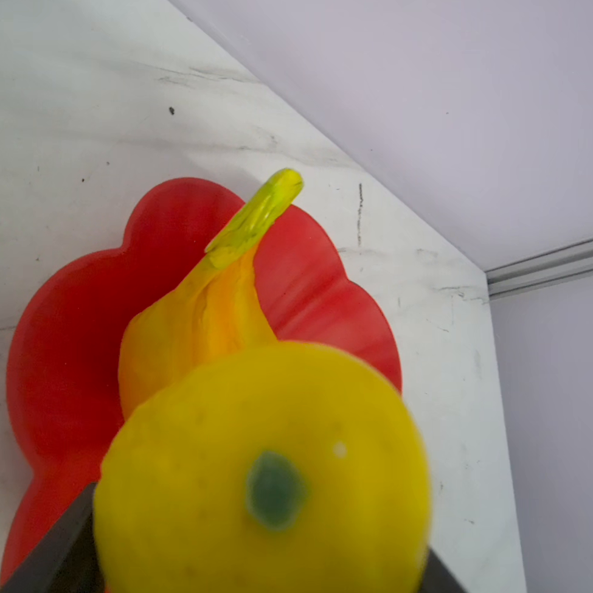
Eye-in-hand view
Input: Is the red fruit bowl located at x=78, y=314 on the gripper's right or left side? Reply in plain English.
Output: With the gripper as reference, the red fruit bowl located at x=78, y=314 sits to the left.
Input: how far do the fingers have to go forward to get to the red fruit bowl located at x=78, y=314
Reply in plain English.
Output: Counting only the direction the gripper points, the red fruit bowl located at x=78, y=314 is ahead of the jaw tips by 8.0 centimetres.
